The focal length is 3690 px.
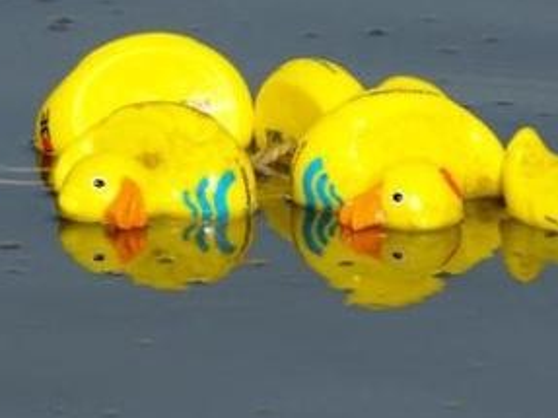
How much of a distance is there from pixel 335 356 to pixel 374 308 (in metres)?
0.43

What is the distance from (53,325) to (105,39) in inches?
93.4

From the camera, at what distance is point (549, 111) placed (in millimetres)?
12252

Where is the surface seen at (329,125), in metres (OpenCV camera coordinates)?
(0.15, -0.26, 11.26)

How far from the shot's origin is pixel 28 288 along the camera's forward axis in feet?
35.7

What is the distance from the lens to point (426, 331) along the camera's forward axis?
35.0ft

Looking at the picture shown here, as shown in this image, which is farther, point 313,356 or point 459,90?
point 459,90

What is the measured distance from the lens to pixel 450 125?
37.1 feet

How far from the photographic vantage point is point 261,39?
42.3 feet

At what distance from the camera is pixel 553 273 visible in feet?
36.3

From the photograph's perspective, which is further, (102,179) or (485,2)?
(485,2)

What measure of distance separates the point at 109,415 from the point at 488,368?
1114 mm

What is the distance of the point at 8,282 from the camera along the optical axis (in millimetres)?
10933

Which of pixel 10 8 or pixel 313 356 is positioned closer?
pixel 313 356

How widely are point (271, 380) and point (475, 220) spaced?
1337mm

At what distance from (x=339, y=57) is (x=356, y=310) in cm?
206

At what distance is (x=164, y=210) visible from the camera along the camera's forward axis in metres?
11.3

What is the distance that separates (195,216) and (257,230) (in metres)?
0.21

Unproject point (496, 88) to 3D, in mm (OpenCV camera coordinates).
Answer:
(733, -406, 12428)

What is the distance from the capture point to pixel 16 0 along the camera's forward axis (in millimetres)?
13230

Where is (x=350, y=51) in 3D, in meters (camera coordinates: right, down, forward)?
(0.25, -0.54, 12.76)
